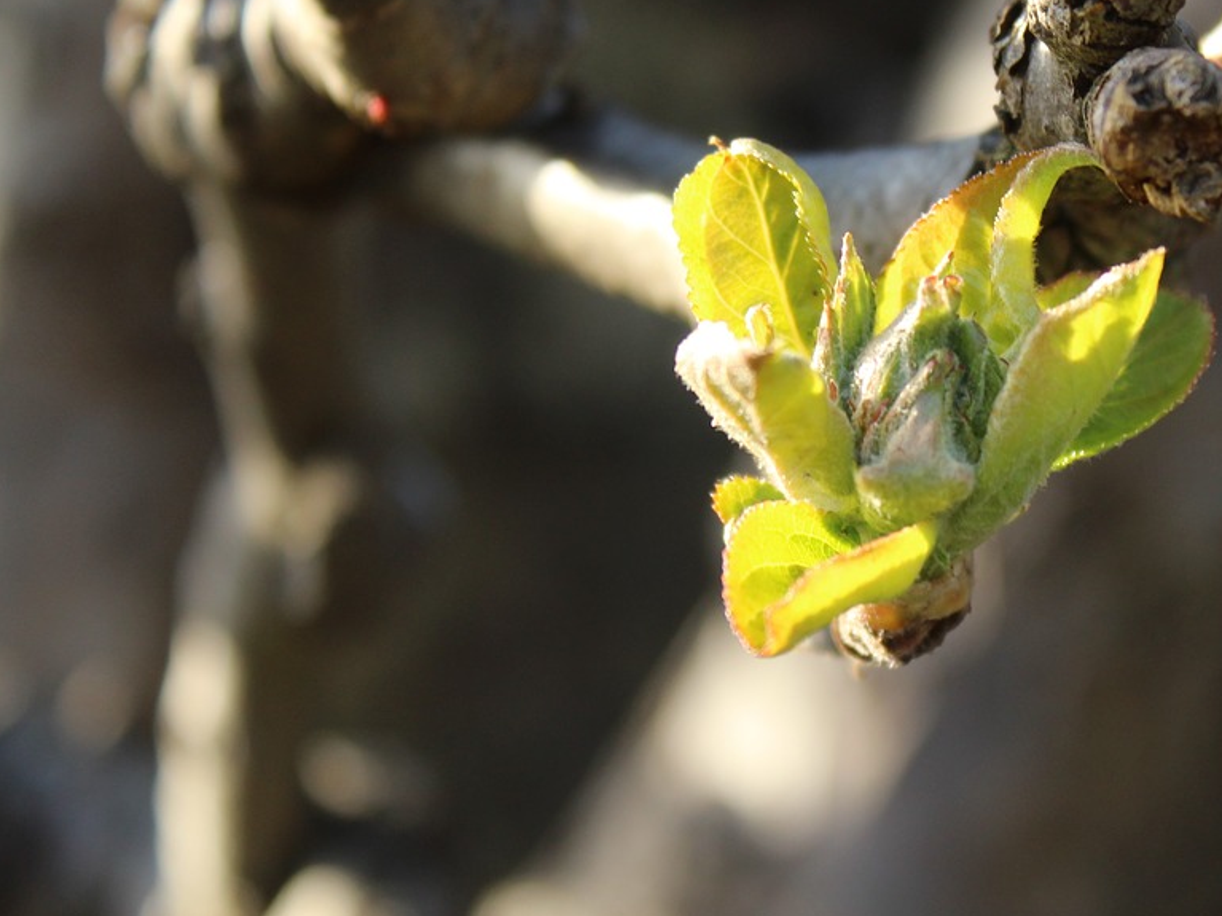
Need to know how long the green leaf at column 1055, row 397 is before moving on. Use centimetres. 2.3 cm
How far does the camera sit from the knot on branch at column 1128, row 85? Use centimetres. 18.2 cm
